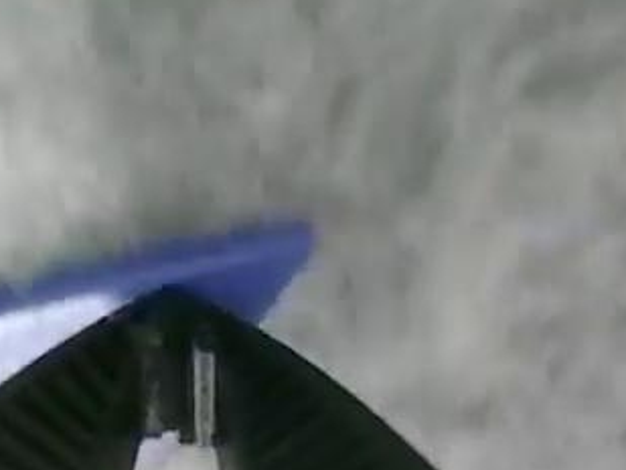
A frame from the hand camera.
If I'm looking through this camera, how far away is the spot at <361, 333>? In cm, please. 13.1 centimeters
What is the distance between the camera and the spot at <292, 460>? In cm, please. 9.7 centimeters
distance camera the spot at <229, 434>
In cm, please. 10.5 centimeters
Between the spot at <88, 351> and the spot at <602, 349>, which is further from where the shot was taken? The spot at <602, 349>
